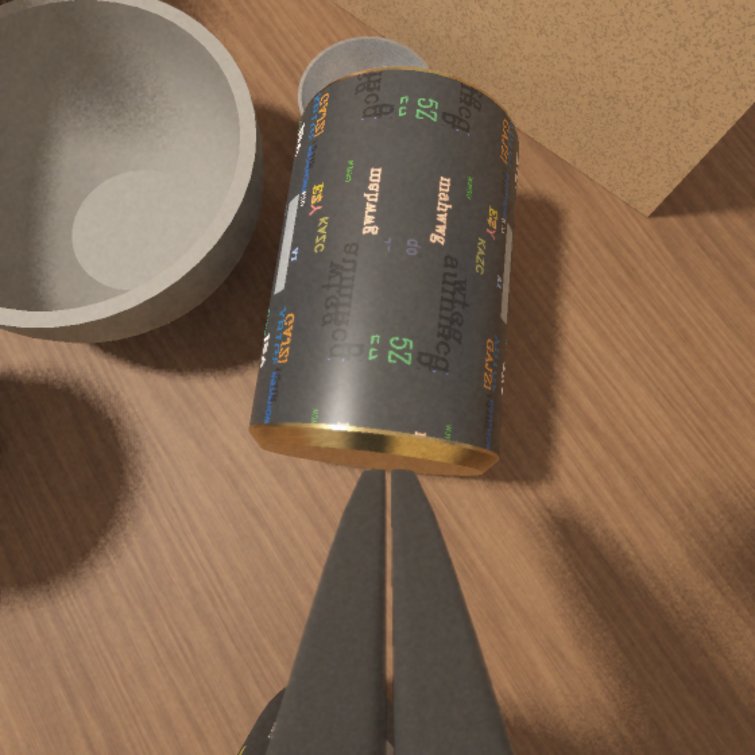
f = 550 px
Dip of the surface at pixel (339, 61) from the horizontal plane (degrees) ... 62
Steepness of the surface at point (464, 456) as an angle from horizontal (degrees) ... 59
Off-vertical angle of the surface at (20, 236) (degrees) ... 44
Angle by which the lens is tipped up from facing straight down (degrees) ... 13
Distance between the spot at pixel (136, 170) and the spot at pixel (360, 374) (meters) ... 0.155
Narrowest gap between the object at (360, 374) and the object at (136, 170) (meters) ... 0.009
